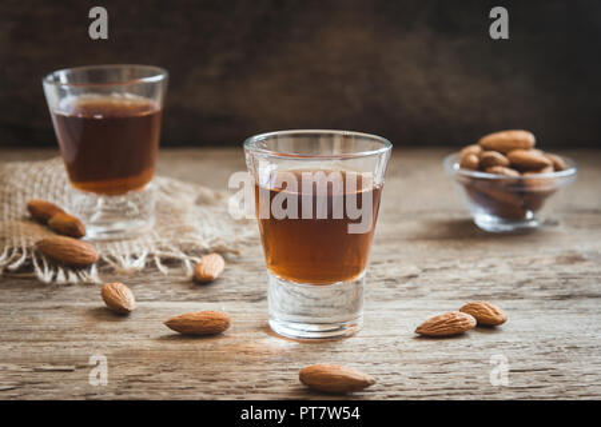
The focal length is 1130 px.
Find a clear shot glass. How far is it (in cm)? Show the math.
Pixel: (317, 226)
Edge pixels: (311, 338), (317, 132)
Apparent span = sqrt((317 - 311)^2 + (338 - 132)^2) = 206 px
True span ≈ 6.9 cm
Depth = focal length * true span / apparent span = 1130 * 6.9 / 206 = 37.8 cm
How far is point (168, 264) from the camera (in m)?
0.46
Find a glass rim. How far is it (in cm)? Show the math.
Pixel: (317, 156)
Edge pixels: (243, 144), (391, 146)
Apparent span = sqrt((391 - 243)^2 + (146 - 144)^2) = 148 px
True span ≈ 5.0 cm
Depth = focal length * true span / apparent span = 1130 * 5.0 / 148 = 38.2 cm
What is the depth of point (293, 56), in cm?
67.9
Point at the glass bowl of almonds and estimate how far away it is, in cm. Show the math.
Pixel: (508, 179)
Edge pixels: (448, 174), (573, 180)
Apparent span = sqrt((573 - 448)^2 + (180 - 174)^2) = 125 px
True span ≈ 5.6 cm
Depth = focal length * true span / apparent span = 1130 * 5.6 / 125 = 50.6 cm
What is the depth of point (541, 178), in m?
0.49
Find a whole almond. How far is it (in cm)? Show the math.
Pixel: (334, 378)
Edge pixels: (299, 375), (374, 382)
Apparent span = sqrt((374 - 299)^2 + (382 - 375)^2) = 75 px
True span ≈ 2.3 cm
Depth = focal length * true span / apparent span = 1130 * 2.3 / 75 = 34.7 cm
